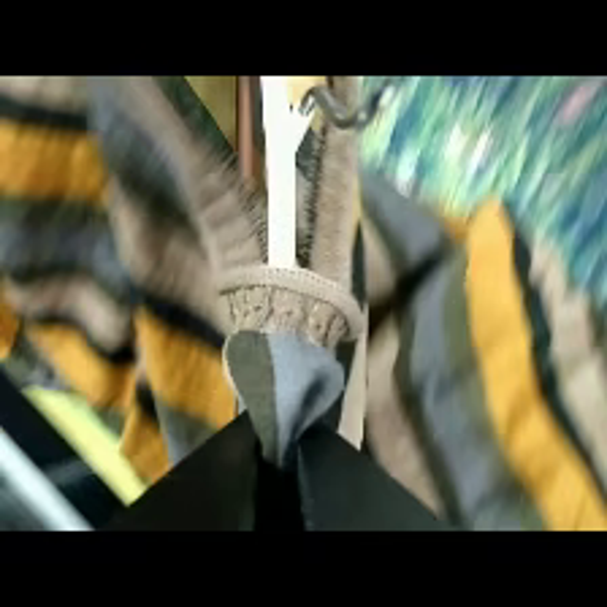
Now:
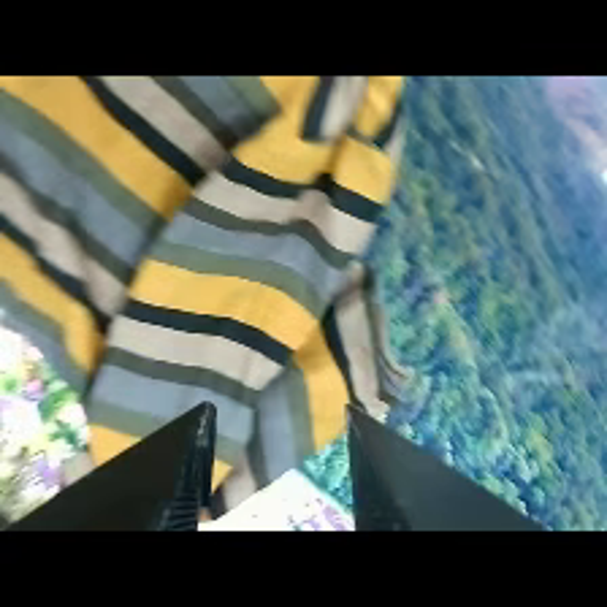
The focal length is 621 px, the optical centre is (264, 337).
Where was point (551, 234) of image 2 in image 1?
out of view
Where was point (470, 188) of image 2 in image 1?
out of view
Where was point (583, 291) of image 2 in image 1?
out of view
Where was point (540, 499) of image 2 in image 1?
out of view
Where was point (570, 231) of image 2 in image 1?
out of view
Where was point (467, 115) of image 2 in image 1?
out of view
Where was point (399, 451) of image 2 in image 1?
on the gripper
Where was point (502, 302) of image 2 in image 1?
out of view
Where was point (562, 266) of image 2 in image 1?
out of view
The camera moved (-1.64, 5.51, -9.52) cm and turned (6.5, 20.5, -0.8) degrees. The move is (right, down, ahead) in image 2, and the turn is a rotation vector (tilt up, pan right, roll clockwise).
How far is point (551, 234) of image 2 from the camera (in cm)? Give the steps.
Same point in image 1: out of view, so can't triangulate
Estimated depth ≈ 59.8 cm
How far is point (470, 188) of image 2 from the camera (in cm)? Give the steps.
Same point in image 1: out of view, so can't triangulate
Estimated depth ≈ 56.9 cm
